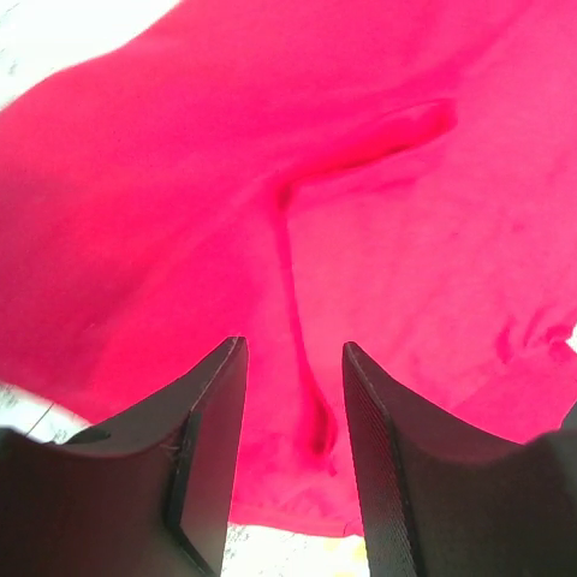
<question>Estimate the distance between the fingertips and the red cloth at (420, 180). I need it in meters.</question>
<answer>0.139</answer>
